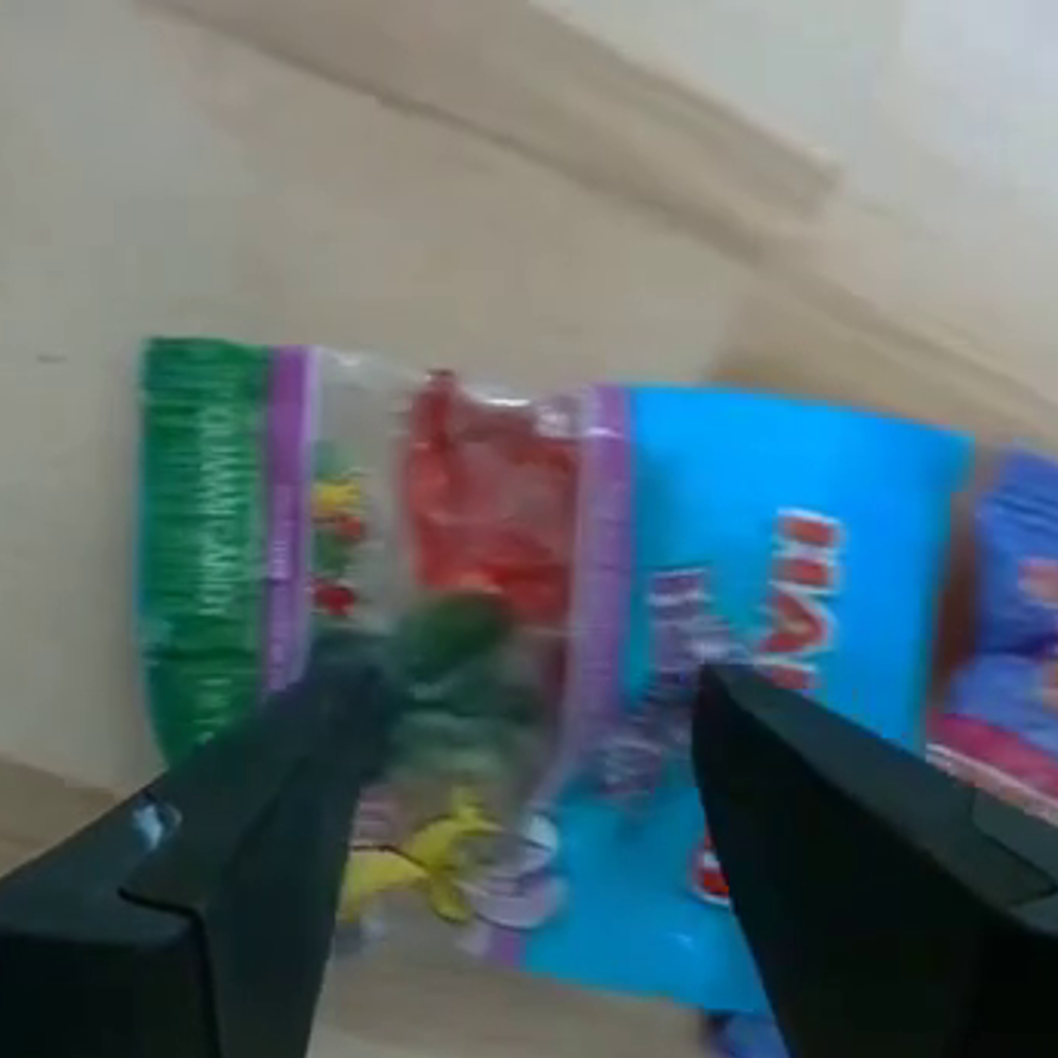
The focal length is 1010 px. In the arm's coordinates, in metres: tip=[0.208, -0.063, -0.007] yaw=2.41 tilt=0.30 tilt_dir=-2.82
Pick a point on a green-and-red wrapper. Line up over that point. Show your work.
Green-and-red wrapper: at (395, 628)
Spot straight below the gripper: (546, 715)
Error right in the picture ≈ -0.016 m
Error up in the picture ≈ 0.009 m
Picture right, in the arm's axes = (cos(yaw), sin(yaw)) = (cos(2.41), sin(2.41)) = (-0.744, 0.668)
Picture up, in the arm's axes = (-sin(yaw), cos(yaw)) = (-0.668, -0.744)
Move = error right × picture right + error up × picture up = -0.016 × (-0.744, 0.668) + 0.009 × (-0.668, -0.744) = (0.006, -0.017) m
Target = tip + move = (0.208, -0.063) + (0.006, -0.017) = (0.214, -0.080) m
Distance to move = √(0.006² + (-0.017)²) = 0.018 m
Lined up already (within 0.02 m)? 0.018 < 0.02, so yes
